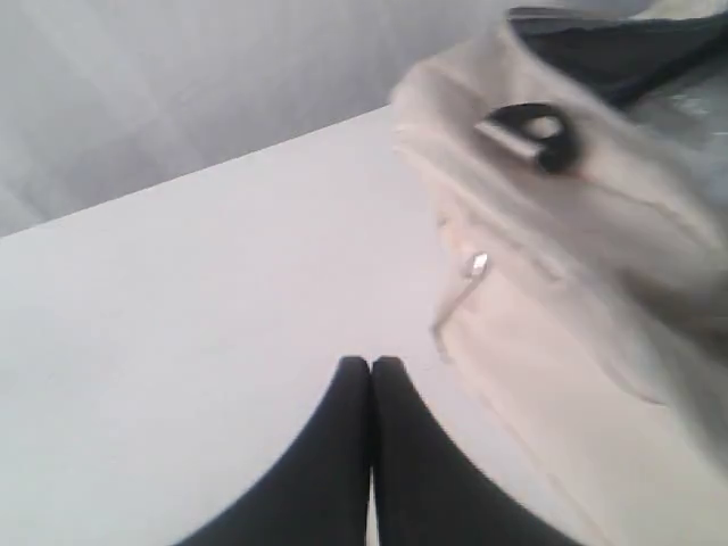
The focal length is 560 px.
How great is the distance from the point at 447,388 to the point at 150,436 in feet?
0.760

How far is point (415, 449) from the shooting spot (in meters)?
0.080

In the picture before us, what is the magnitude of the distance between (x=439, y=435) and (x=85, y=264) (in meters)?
0.651

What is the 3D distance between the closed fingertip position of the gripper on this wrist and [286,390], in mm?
324

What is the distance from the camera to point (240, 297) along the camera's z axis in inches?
20.60

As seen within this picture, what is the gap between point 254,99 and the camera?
0.753m

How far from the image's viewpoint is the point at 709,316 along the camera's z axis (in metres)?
0.206

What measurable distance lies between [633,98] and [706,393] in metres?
0.282

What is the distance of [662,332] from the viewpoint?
184 millimetres

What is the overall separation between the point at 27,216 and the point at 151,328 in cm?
42.7

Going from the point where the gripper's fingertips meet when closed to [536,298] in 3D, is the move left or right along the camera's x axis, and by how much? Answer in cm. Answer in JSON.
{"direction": "right", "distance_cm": 6.0}

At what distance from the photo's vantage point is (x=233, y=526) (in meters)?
0.062

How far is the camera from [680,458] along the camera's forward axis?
0.805 ft

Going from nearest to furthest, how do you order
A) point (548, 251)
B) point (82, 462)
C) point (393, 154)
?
point (548, 251) → point (82, 462) → point (393, 154)

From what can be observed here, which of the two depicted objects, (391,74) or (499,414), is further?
(391,74)

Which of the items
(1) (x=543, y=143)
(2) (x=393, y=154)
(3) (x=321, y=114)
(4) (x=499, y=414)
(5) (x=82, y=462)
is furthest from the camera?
(3) (x=321, y=114)

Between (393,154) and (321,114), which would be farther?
(321,114)

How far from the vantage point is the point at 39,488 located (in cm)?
42.7

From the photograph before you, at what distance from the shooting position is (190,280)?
565 millimetres

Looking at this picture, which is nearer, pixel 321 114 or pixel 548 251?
pixel 548 251

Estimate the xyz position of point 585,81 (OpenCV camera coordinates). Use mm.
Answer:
(143, -107, 363)

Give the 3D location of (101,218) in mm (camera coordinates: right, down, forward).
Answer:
(-332, -37, 716)

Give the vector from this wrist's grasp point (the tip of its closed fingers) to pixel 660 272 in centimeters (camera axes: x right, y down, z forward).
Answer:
(10.1, -2.3, 7.6)

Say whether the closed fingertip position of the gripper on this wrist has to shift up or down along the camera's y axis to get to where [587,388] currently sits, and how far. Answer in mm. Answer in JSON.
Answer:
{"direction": "down", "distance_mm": 41}

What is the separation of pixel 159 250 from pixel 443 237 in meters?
0.327

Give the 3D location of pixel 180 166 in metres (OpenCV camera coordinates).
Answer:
(-0.261, -0.116, 0.802)

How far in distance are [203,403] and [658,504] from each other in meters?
0.320
